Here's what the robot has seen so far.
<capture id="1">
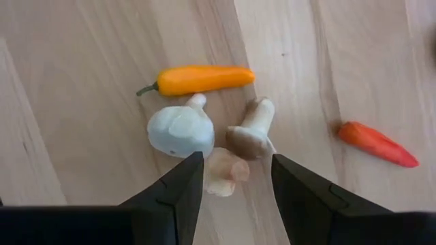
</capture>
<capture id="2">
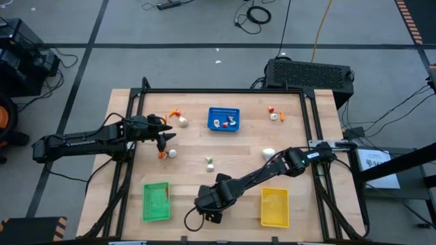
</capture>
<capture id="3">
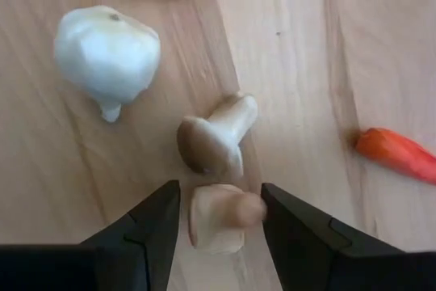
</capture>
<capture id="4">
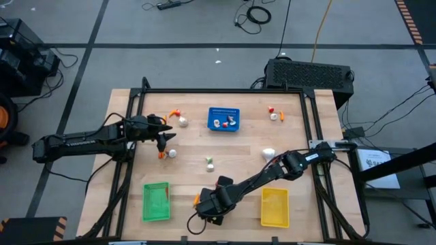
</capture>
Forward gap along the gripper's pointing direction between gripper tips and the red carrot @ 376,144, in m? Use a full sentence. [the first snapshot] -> The approach-axis offset between the TCP and the red carrot @ 376,144 is 0.017 m.
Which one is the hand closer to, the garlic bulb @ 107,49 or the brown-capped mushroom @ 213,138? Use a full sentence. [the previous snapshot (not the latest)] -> Considering the garlic bulb @ 107,49 and the brown-capped mushroom @ 213,138, the one nearest the gripper tips turns out to be the brown-capped mushroom.
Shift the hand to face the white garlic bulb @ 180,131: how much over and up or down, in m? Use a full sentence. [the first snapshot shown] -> In the wrist camera view, aligning the jaws with the white garlic bulb @ 180,131 takes a move of 0.030 m to the left and 0.014 m up.
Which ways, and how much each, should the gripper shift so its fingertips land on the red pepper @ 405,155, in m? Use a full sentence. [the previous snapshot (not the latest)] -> For the jaws to reach the red pepper @ 405,155, they need to travel 0.073 m to the right, 0.016 m up and 0.001 m forward.
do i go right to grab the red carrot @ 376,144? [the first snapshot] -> yes
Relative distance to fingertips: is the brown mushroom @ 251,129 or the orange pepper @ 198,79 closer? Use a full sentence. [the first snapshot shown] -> Checking the brown mushroom @ 251,129 against the orange pepper @ 198,79, the one nearer my gripper is the brown mushroom.
